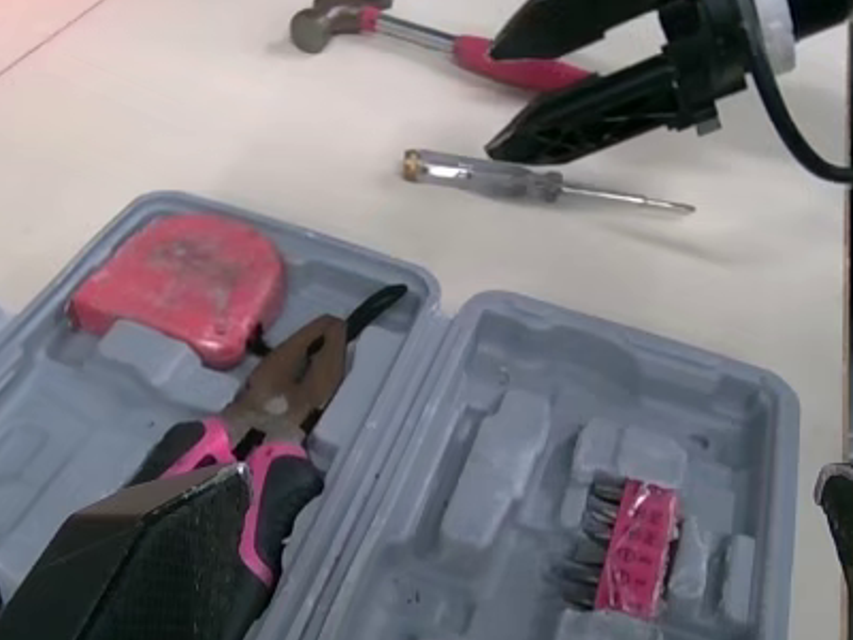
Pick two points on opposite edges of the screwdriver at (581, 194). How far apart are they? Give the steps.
Physical size ≈ 12.5 cm
Opposite edges: (405, 163), (688, 213)
Size in the image = √((688 - 405)² + (213 - 163)²) = 287 px
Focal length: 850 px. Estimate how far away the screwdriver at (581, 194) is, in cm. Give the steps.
Distance from the camera = focal length × physical size / size in the image = 850 × 12.5 / 287 = 37.0 cm
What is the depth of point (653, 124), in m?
0.327
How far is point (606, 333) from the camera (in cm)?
29.5
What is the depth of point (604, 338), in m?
0.295
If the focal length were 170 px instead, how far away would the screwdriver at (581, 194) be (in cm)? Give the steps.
Distance from the camera = focal length × physical size / size in the image = 170 × 12.5 / 287 = 7.4 cm
